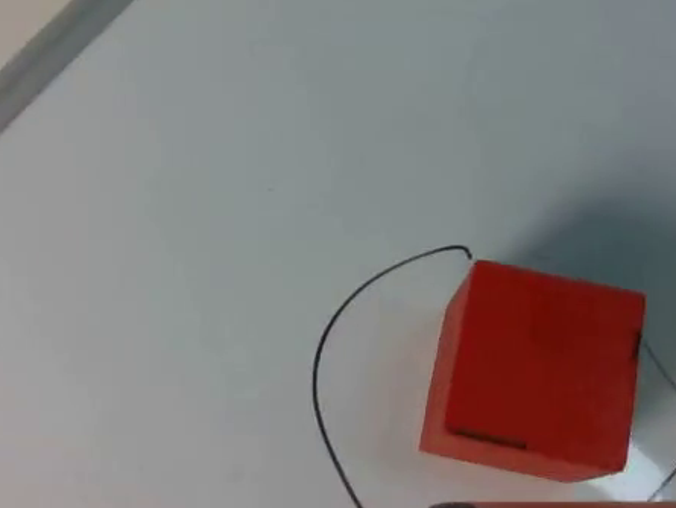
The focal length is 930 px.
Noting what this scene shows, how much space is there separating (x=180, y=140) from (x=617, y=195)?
152mm

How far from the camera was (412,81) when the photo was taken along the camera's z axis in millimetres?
336

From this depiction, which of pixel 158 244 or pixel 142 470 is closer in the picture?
pixel 142 470

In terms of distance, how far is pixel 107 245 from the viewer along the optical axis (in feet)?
1.026

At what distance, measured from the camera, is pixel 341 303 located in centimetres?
30.7

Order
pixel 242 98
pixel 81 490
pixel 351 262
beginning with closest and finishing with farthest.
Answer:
pixel 81 490, pixel 351 262, pixel 242 98

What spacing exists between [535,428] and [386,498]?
71 millimetres

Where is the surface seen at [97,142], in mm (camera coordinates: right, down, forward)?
(-83, -38, 326)

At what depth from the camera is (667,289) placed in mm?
312

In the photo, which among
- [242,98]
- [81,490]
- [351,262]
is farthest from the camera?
[242,98]

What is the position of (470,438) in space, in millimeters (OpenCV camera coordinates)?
(34, 47, 236)

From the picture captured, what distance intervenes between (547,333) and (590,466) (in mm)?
35

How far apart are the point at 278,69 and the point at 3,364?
0.452 feet

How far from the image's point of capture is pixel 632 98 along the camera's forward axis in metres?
0.335

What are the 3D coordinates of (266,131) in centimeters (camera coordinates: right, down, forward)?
(-2.5, -4.3, 32.8)

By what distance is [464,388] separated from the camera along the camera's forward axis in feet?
0.777

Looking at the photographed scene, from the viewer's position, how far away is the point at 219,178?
1.055 feet

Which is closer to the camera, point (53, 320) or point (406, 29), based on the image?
point (53, 320)

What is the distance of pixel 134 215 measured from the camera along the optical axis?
317 mm

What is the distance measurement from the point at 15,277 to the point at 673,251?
0.720 ft

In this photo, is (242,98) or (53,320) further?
(242,98)

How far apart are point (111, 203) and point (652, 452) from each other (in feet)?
0.640

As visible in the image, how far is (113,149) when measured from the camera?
0.325 meters
